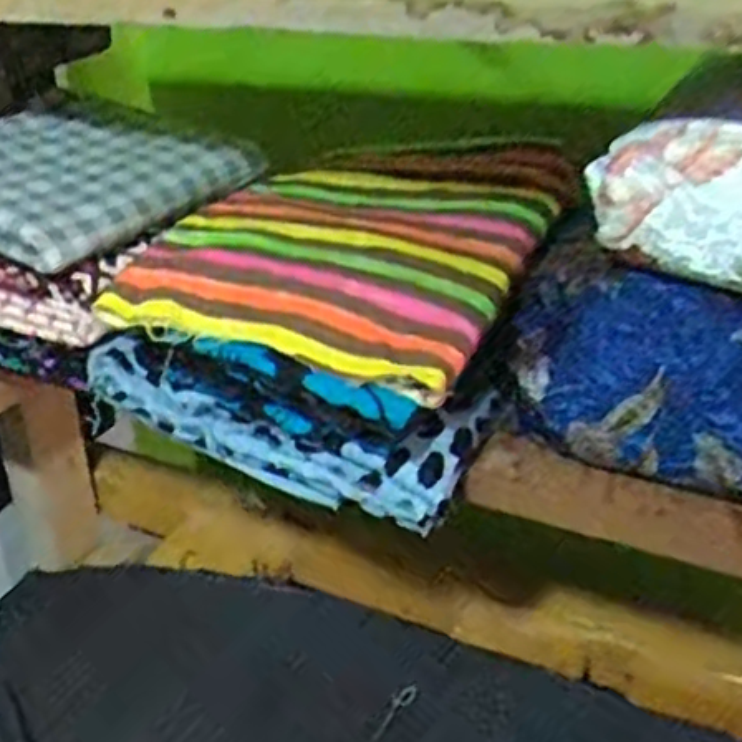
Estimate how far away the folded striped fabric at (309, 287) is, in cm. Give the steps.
Endpoints: (96, 311), (575, 171)
Actual span: about 28.8 cm
Span in pixels = sqrt((575 - 96)^2 + (311 - 171)^2) = 499 px
Focal length: about 970 px
Distance = focal length * actual span / span in pixels = 970 * 28.8 / 499 = 56.0 cm
